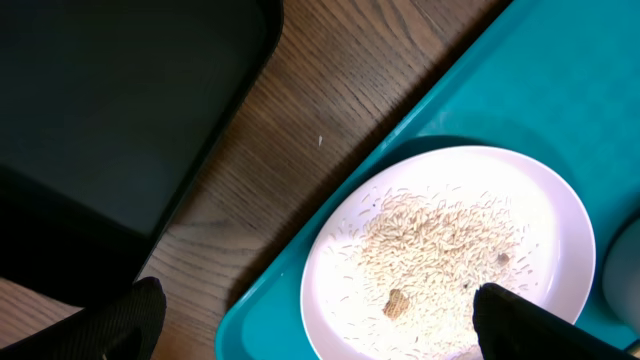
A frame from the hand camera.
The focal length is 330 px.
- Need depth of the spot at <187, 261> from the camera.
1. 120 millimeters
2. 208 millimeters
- 2
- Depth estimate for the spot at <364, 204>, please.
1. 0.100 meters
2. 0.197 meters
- 2
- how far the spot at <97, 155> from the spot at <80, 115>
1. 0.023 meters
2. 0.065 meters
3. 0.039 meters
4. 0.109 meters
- 1
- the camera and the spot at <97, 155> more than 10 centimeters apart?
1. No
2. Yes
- 2
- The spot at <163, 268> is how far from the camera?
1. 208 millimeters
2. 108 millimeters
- 1
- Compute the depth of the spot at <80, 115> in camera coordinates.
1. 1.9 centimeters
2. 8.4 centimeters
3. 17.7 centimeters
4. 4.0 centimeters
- 3
